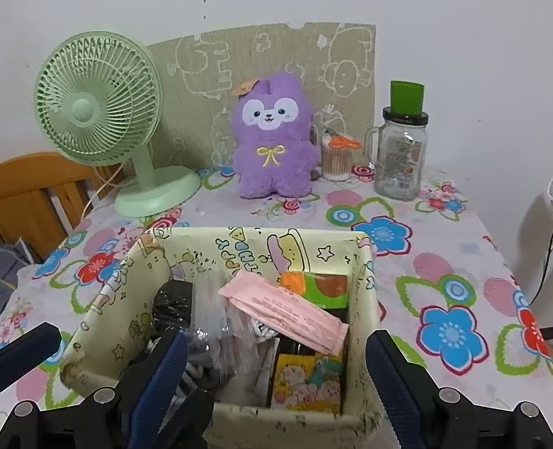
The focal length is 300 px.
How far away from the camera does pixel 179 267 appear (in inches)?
10.50

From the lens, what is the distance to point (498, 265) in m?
0.317

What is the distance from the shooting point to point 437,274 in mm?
316

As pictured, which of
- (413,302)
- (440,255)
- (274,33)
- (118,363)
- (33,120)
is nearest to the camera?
(118,363)

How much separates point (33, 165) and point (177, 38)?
1.703 ft

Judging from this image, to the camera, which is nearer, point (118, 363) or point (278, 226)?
point (118, 363)

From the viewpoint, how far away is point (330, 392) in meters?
0.174

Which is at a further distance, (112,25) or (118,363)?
(112,25)

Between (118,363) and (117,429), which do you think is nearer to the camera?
(117,429)

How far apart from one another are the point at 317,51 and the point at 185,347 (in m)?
0.528

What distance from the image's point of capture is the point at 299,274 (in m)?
0.228

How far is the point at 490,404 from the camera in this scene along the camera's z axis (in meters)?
0.176

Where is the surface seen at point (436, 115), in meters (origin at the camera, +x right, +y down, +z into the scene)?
(0.310, -0.222, 0.504)

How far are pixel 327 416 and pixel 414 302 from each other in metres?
0.209

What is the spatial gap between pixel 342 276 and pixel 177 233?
0.143 metres

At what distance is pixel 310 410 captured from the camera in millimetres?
169

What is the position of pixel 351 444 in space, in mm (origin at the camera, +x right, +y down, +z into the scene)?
(41, 116, 125)

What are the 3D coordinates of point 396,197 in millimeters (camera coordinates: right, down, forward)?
(192, -47, 456)

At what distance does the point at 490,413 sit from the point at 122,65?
0.457m

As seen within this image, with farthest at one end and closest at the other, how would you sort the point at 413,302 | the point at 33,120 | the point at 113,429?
the point at 33,120 > the point at 413,302 > the point at 113,429

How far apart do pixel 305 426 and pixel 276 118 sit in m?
0.434

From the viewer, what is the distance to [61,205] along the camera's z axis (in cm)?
69.0

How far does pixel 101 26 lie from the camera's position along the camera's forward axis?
448 millimetres
